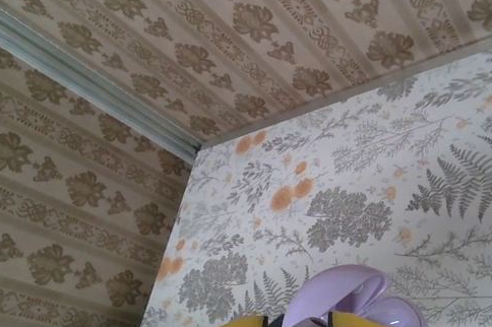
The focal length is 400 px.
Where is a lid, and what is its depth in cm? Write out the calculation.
Location: (346, 287)
Edges: (290, 303), (387, 281)
Size in pixels = sqrt((387 - 290)**2 + (303 - 281)**2) = 99 px
Physical size ~ 3.6 cm
Distance from the camera = focal length * physical size / size in pixels = 400 * 3.6 / 99 = 14.5 cm
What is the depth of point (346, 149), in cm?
55.3
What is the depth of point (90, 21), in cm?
61.9
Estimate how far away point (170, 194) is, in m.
0.847
